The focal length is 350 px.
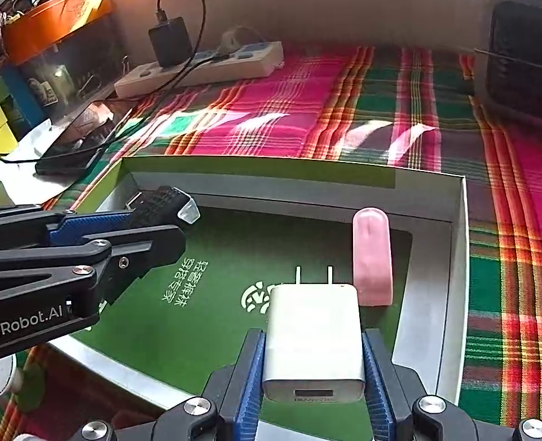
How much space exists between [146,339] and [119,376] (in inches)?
1.04

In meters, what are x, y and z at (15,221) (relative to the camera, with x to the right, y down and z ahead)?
(-0.129, -0.003, 0.140)

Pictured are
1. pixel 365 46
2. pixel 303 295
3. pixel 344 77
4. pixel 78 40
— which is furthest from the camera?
pixel 78 40

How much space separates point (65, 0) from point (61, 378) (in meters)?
0.581

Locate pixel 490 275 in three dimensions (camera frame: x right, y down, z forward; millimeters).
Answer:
(117, 28, 157)

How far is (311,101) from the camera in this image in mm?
329

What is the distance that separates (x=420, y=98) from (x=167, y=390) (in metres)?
0.322

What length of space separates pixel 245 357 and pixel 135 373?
9.7 centimetres

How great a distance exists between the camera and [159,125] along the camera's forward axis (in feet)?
1.199

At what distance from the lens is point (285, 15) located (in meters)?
0.456

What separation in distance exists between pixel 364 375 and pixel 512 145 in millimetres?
240

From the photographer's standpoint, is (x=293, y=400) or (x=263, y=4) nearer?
(x=293, y=400)

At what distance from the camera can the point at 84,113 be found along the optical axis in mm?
402

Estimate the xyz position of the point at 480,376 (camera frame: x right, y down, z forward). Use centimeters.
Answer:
(9.2, 6.8, 12.2)

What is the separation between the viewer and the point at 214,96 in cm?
38.6

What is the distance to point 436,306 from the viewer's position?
15.1 cm

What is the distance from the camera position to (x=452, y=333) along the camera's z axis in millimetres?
127

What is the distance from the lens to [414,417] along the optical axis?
0.223ft

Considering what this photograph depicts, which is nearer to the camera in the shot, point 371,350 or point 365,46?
point 371,350

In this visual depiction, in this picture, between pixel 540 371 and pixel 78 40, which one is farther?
pixel 78 40

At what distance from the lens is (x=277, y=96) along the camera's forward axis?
35.2cm

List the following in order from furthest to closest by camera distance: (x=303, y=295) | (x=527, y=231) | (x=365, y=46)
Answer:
(x=365, y=46), (x=527, y=231), (x=303, y=295)

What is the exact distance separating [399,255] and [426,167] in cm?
8.8
